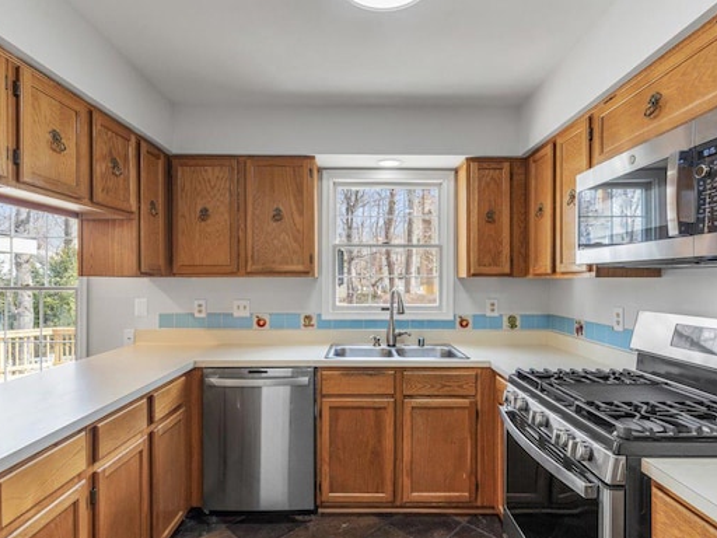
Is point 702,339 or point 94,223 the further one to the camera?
point 94,223

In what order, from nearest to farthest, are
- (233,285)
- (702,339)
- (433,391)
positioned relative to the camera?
1. (702,339)
2. (433,391)
3. (233,285)

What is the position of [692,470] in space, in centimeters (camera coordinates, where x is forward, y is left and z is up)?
(105, -81, -49)

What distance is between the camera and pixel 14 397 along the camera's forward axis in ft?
5.45

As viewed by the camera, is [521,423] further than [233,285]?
No

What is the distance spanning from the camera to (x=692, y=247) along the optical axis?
124 cm

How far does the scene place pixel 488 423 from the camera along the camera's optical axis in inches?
94.7

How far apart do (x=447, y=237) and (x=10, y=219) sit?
2.96 meters

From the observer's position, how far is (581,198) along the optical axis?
190 cm

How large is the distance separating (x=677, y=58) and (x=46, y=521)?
8.01ft

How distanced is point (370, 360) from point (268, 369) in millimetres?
567

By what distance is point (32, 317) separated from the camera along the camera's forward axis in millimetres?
2939

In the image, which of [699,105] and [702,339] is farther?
[702,339]

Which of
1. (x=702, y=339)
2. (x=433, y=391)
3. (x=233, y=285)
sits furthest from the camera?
(x=233, y=285)

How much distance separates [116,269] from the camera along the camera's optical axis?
8.04 ft

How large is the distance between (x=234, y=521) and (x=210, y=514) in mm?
152

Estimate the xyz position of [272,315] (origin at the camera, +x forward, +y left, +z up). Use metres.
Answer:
(3.03, 0.59, -0.33)

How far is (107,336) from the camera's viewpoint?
2954 millimetres

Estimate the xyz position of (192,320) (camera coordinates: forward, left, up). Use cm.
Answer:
(301, 114, -35)

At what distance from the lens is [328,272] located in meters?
3.07

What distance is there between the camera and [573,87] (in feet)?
6.86

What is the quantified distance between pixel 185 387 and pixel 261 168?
138 centimetres

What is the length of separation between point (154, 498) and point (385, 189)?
229 cm
